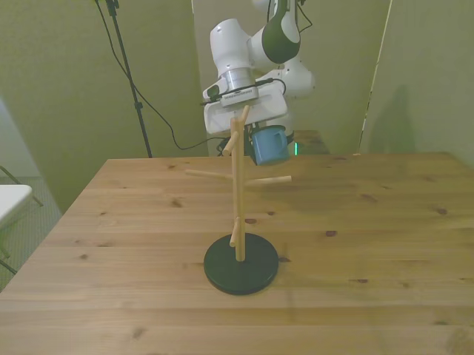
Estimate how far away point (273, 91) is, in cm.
67.8
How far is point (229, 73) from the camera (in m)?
0.667
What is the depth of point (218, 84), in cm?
68.0
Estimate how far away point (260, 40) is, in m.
0.687
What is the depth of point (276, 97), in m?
0.678
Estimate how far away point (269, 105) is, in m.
0.680
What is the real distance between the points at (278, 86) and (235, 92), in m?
0.101
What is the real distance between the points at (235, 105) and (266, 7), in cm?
32.8
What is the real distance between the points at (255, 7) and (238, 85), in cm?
31.9
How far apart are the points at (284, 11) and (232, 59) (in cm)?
17.5
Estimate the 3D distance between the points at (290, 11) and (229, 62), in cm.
20.9
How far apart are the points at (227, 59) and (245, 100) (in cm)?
10.0
